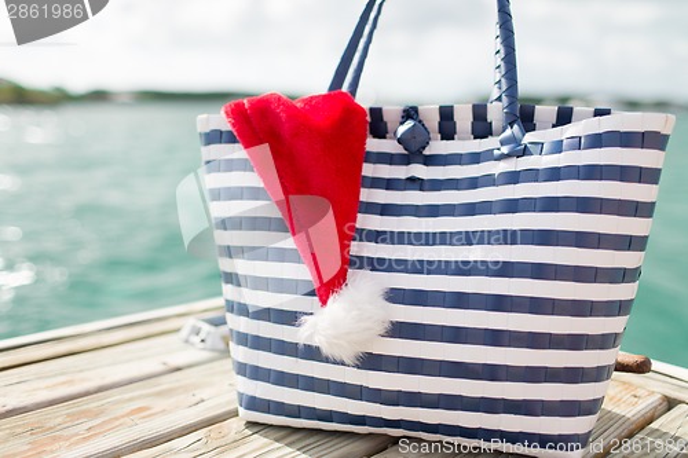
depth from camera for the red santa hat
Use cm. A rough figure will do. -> The camera is 97 cm from the red santa hat.
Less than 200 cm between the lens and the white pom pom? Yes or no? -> Yes
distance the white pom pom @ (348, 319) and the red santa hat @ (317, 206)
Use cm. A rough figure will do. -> I'd say 12 cm.
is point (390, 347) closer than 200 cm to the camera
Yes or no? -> Yes
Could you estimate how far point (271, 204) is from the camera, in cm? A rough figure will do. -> Roughly 100 cm from the viewpoint.
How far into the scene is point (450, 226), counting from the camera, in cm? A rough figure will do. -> The depth is 95 cm.
